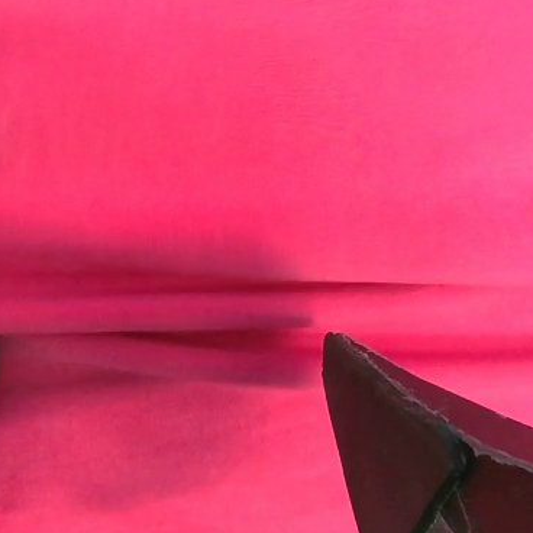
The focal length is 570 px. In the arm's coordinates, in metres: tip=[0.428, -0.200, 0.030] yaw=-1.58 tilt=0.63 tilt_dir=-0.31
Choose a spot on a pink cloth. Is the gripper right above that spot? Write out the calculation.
Pink cloth: pixel (60, 126)
Where the gripper would land: (155, 341)
Gap right in the image ~ -0.023 m
Gap up in the image ~ 0.056 m
Image right, in the arm's axes = (cos(yaw), sin(yaw)) = (cos(-1.58), sin(-1.58)) = (-0.009, -1.000)
Image up, in the arm's axes = (-sin(yaw), cos(yaw)) = (1.000, -0.009)
Move = gap right * image right + gap up * image up = -0.023 * (-0.009, -1.000) + 0.056 * (1.000, -0.009) = (0.056, 0.022) m
Goal = tip + move = (0.428, -0.200) + (0.056, 0.022) = (0.484, -0.178) m
Length of the move = sqrt(0.056**2 + 0.022**2) = 0.060 m
Lined up (within 0.02 m)? 0.060 >= 0.02, so no
